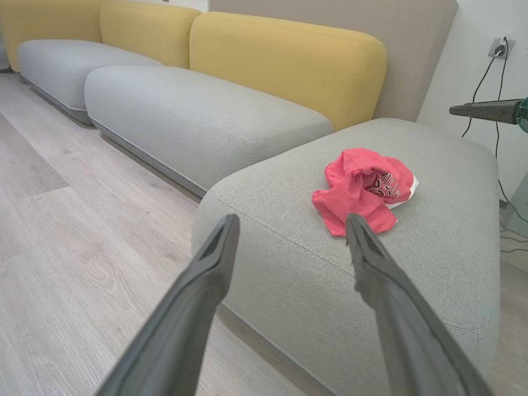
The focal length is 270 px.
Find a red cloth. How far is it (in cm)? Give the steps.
Location: (366, 175)
Edges: (326, 178), (389, 209)
Span in pixels = √((389 − 326)² + (209 − 178)²) = 70 px
Actual span ≈ 12.1 cm
Depth = focal length × actual span / span in pixels = 270 × 12.1 / 70 = 46.7 cm
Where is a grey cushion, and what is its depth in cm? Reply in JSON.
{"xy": [292, 296], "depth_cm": 42.8}
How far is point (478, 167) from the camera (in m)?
0.839
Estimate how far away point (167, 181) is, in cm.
112.8
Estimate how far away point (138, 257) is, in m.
0.766
